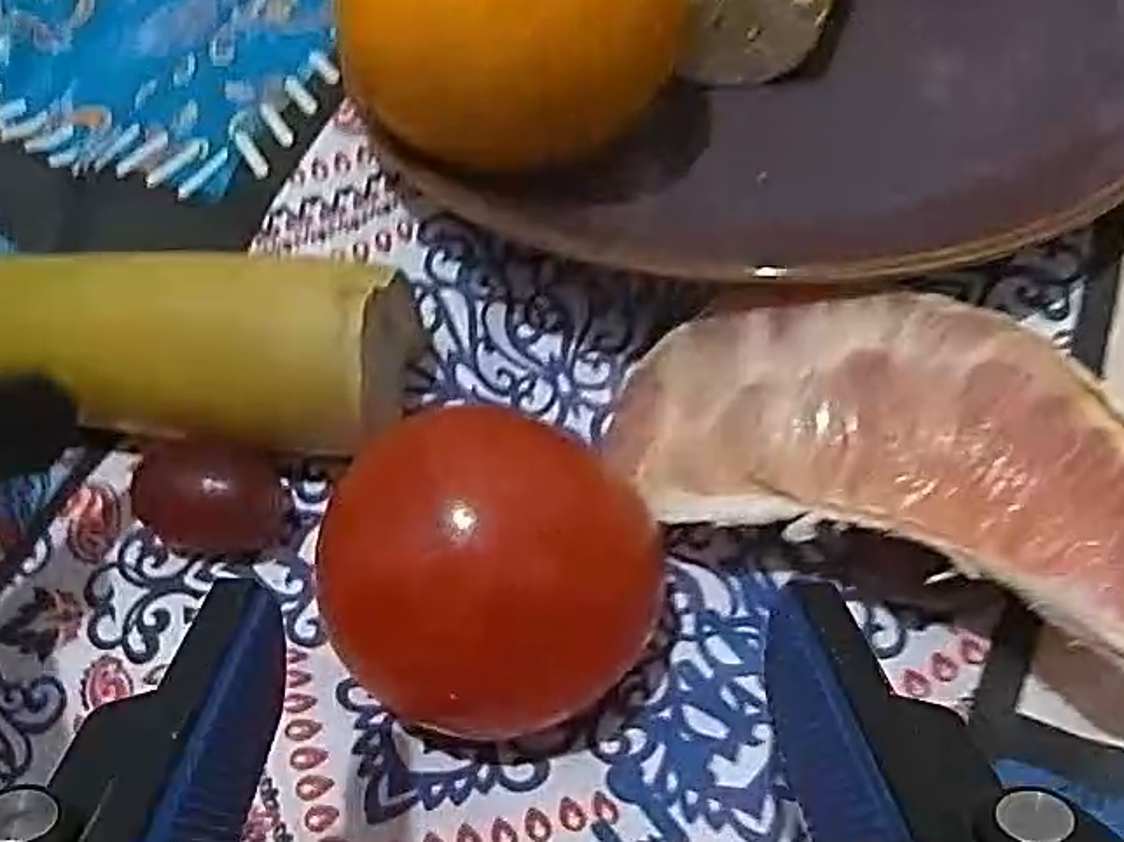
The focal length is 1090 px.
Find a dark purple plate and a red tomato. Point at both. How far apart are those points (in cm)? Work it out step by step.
Dark purple plate: at (981, 107), depth ~ 20.4 cm
Red tomato: at (485, 565), depth ~ 13.5 cm
Difference across the image ~ 12.5 cm
Depth difference = 20.4 - 13.5 = 6.9 cm
Straight-line distance = sqrt(difference across the image**2 + depth difference**2) = sqrt(12.5**2 + 6.9**2) = 14.3 cm
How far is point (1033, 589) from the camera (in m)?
0.131
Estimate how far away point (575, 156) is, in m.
0.191
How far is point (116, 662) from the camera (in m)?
0.173
